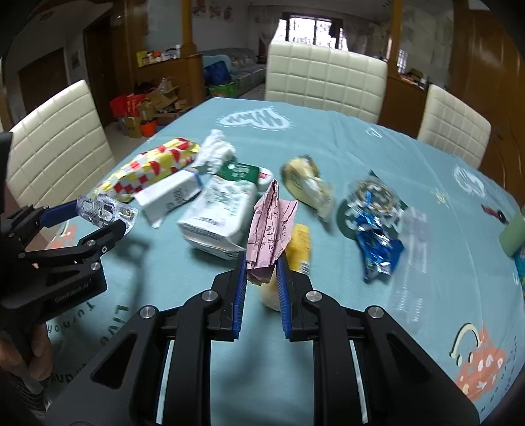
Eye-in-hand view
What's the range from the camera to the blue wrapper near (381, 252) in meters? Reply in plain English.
The blue wrapper near (381, 252) lies at roughly 0.176 m from the camera.

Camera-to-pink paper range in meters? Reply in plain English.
The scene depth at the pink paper is 0.125 m.

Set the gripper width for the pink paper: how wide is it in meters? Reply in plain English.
The pink paper has a width of 0.026 m.

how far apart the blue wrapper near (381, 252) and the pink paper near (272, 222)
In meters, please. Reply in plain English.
The blue wrapper near (381, 252) and the pink paper near (272, 222) sit about 0.130 m from each other.

